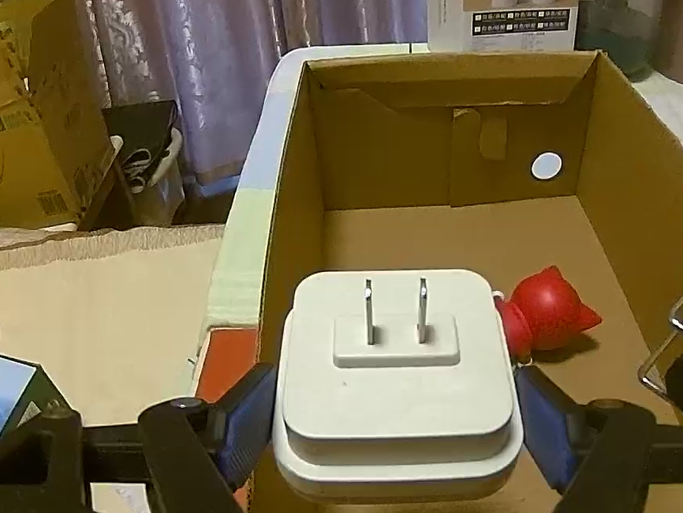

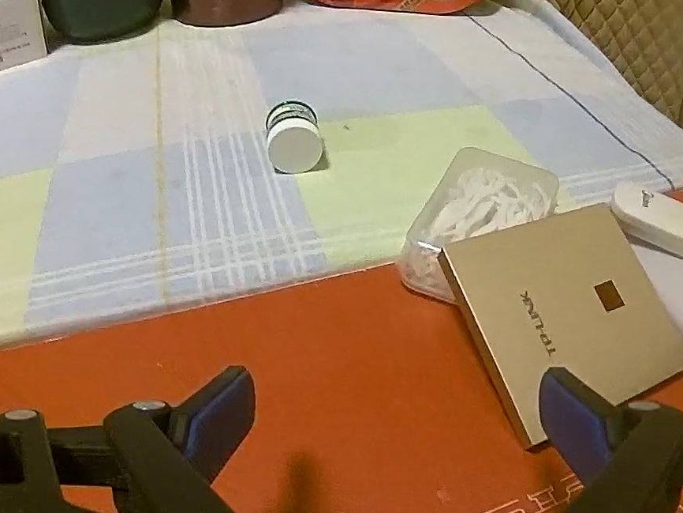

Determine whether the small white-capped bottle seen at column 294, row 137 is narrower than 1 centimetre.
no
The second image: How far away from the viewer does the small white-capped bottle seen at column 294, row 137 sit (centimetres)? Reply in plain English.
The depth is 32 centimetres.
